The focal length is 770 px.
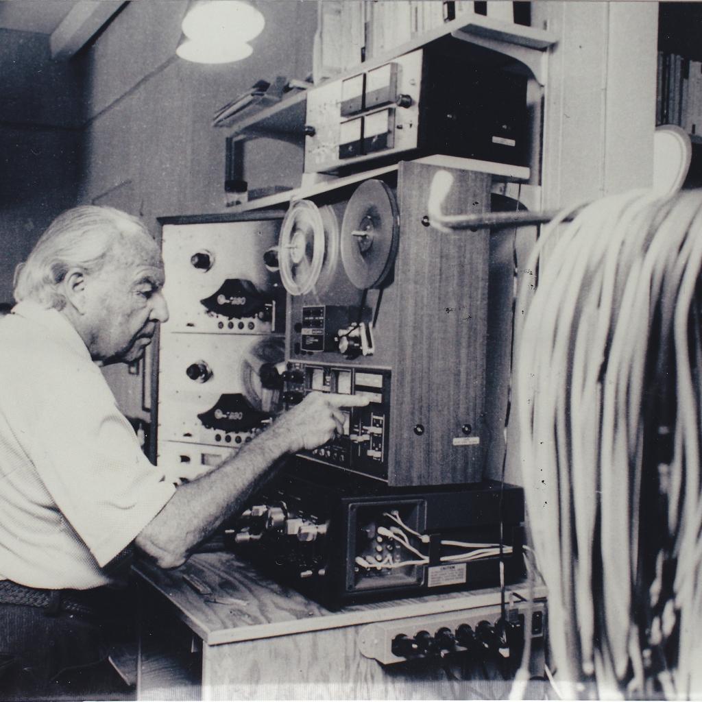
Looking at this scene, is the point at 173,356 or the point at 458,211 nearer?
the point at 458,211

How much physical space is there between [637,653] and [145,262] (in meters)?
1.26

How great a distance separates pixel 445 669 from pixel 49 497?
88 cm

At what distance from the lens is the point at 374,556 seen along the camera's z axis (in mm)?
1563

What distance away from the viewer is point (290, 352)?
205 cm

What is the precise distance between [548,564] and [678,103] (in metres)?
1.59

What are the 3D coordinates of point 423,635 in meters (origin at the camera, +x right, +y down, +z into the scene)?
(0.14, 0.56, 1.51)

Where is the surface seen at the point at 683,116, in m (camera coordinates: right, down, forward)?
(0.96, -0.67, 2.21)

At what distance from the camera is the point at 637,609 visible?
113 centimetres

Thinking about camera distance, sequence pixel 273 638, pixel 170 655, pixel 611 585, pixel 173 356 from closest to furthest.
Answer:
pixel 611 585
pixel 273 638
pixel 170 655
pixel 173 356

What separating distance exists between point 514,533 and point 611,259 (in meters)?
0.78

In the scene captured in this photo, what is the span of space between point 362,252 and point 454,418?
0.42m

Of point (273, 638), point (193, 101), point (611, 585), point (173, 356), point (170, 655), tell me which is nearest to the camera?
point (611, 585)

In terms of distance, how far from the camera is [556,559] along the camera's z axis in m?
1.17

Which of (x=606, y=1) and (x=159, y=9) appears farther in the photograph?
(x=159, y=9)

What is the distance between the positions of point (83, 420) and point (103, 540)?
22cm

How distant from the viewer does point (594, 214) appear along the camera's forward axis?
43.9 inches

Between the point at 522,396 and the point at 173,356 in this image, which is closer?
the point at 522,396

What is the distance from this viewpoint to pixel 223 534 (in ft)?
6.60

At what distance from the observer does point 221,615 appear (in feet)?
4.84

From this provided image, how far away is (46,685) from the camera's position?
5.10 feet

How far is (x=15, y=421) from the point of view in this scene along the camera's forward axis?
4.71ft

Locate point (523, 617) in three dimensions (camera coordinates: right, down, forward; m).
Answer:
(0.37, 0.57, 1.63)
